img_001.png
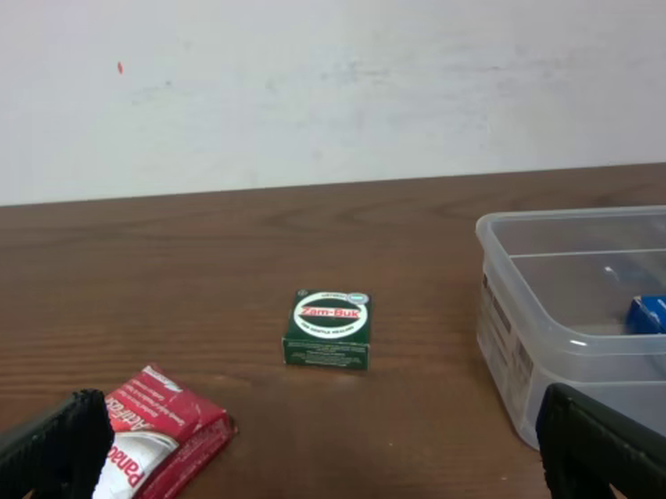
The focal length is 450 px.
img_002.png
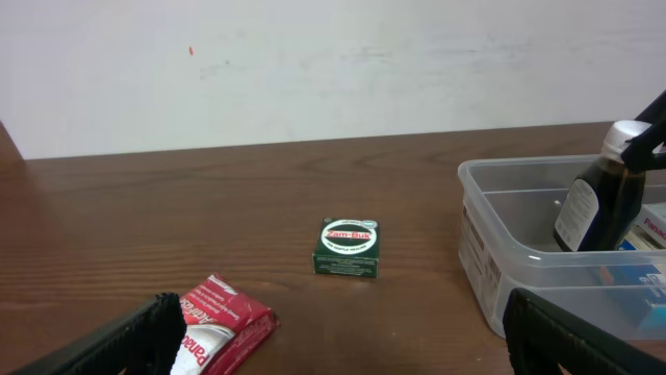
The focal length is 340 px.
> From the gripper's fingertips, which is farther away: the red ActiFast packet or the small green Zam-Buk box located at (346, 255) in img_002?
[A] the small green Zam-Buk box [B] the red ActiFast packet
[A]
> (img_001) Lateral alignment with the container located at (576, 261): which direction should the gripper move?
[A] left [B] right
[B]
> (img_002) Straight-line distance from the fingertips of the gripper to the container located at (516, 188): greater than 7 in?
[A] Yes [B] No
[A]
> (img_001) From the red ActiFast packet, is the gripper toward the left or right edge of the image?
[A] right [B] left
[A]
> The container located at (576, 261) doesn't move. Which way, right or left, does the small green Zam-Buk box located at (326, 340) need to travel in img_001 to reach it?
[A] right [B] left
[A]
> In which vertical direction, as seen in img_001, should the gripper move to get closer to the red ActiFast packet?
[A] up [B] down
[B]
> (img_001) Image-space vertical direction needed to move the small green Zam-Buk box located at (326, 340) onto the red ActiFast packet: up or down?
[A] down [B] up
[A]
